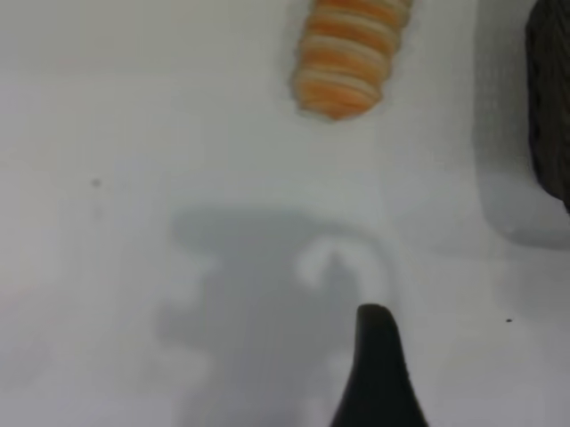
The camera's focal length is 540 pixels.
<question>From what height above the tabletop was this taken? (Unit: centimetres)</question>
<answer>38.1 centimeters</answer>
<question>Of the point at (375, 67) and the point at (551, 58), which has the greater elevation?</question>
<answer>The point at (551, 58)</answer>
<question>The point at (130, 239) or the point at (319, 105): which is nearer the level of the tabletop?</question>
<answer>The point at (130, 239)</answer>
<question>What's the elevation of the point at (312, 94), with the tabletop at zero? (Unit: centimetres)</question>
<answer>2.9 centimeters</answer>
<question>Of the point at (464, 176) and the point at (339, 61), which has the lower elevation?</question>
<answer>The point at (464, 176)</answer>
